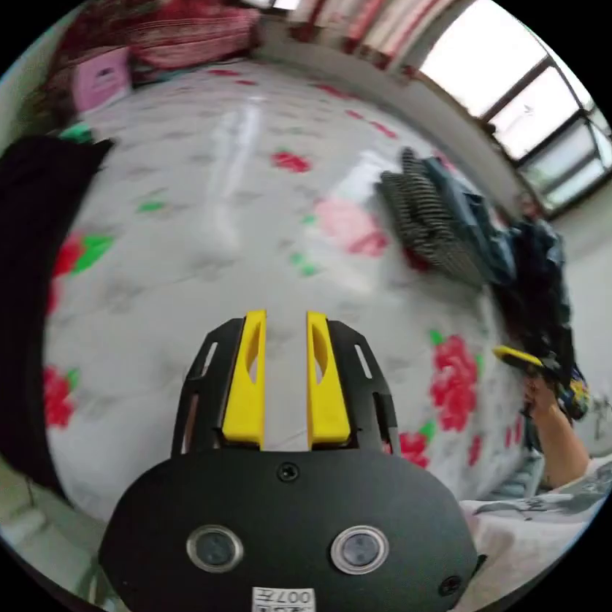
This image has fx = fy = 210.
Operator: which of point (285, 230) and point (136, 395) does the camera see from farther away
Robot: point (285, 230)
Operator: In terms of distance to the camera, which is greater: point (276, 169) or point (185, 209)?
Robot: point (276, 169)
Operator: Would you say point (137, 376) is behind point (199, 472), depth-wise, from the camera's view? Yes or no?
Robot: yes
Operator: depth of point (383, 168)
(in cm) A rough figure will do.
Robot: 49
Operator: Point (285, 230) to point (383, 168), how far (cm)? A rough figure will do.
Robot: 43
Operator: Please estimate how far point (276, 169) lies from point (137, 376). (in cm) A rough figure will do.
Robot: 39
